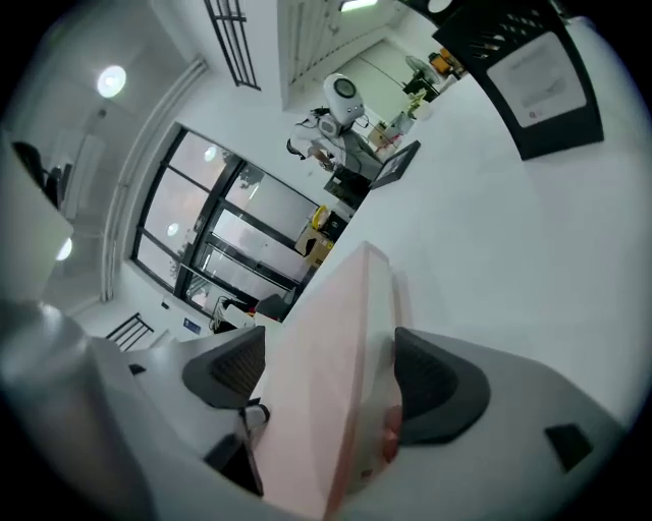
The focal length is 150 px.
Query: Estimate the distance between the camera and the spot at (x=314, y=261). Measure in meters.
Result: 2.41 metres
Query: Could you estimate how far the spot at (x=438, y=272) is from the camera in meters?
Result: 0.11 metres
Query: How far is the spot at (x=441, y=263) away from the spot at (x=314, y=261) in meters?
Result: 2.31 metres
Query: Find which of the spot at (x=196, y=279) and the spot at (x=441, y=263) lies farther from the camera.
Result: the spot at (x=196, y=279)
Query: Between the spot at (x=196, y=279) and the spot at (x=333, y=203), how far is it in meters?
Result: 3.46 metres
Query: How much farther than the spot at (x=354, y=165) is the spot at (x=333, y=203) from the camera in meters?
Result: 1.59 metres
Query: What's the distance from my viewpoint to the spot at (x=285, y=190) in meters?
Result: 2.89 metres
